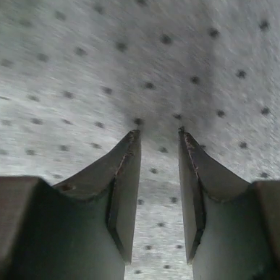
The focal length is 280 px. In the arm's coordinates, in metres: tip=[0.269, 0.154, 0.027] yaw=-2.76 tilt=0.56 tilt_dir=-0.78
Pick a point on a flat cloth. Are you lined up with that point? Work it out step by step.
Flat cloth: at (149, 19)
Spot straight below the gripper: (158, 140)
Error right in the image ≈ -0.004 m
Error up in the image ≈ 0.061 m
Image right, in the arm's axes = (cos(yaw), sin(yaw)) = (cos(-2.76), sin(-2.76)) = (-0.928, -0.372)
Image up, in the arm's axes = (-sin(yaw), cos(yaw)) = (0.372, -0.928)
Move = error right * image right + error up * image up = -0.004 * (-0.928, -0.372) + 0.061 * (0.372, -0.928) = (0.026, -0.055) m
New position = tip + move = (0.269, 0.154) + (0.026, -0.055) = (0.295, 0.099) m
Length of the move = sqrt(0.026^2 + (-0.055)^2) = 0.061 m
Lined up (within 0.02 m)? 0.061 >= 0.02, so no
